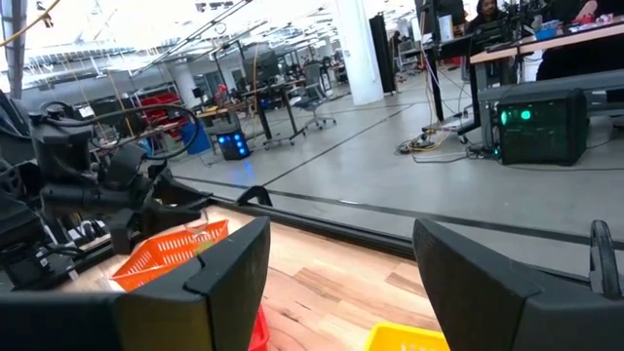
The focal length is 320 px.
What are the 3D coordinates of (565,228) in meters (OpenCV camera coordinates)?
(1.354, 0.275, 1.682)

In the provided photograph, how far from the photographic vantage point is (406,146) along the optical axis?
358.1 cm

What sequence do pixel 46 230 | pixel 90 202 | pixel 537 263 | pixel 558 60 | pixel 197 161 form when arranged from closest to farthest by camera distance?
pixel 90 202 → pixel 46 230 → pixel 537 263 → pixel 558 60 → pixel 197 161

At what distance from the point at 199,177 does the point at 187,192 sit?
4.50 meters

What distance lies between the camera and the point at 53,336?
0.04 metres

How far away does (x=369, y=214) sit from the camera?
2450 mm

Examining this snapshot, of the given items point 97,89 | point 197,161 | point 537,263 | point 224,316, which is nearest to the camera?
point 224,316

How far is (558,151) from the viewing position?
7.679 feet

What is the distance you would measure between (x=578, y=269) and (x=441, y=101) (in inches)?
103.44

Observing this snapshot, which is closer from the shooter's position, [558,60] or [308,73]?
[558,60]

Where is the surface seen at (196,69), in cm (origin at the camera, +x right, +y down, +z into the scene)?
(-198.7, -183.9, 538.5)

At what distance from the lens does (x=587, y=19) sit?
7.507 ft

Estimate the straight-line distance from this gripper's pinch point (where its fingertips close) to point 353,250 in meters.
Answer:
0.36

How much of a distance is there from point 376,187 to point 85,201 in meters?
2.61

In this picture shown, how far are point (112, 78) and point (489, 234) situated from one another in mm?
5366

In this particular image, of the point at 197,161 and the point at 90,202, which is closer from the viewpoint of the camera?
the point at 90,202

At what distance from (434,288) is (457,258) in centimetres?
1.7

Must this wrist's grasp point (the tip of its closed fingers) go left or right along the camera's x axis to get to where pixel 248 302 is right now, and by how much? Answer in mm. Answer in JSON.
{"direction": "left", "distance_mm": 27}

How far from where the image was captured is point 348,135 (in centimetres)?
479.5

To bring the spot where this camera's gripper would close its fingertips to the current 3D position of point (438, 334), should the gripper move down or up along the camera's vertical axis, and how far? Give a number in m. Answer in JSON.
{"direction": "down", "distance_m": 0.096}

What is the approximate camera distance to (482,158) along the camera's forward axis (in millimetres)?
2828

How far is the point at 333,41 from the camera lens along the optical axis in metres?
5.91

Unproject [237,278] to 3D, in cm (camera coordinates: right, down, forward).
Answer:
(-1.7, 2.3, 7.3)

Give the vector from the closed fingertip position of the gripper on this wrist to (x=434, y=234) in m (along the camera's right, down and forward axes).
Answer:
(0.025, -0.002, -0.018)

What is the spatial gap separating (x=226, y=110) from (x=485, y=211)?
4.33 meters

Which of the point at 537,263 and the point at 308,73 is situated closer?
the point at 537,263

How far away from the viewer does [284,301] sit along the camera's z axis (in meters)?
0.39
